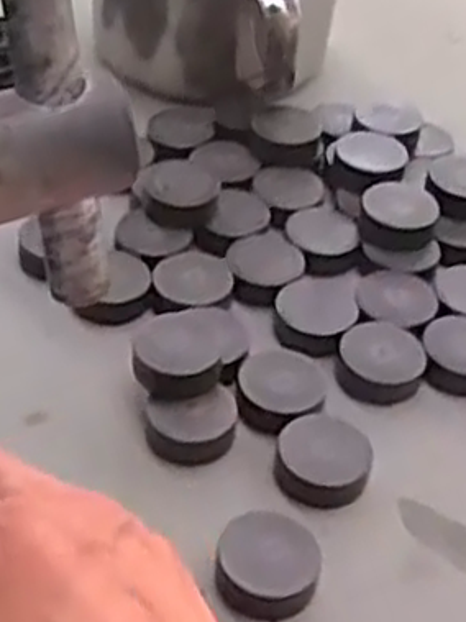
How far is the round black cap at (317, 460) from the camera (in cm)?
39.1
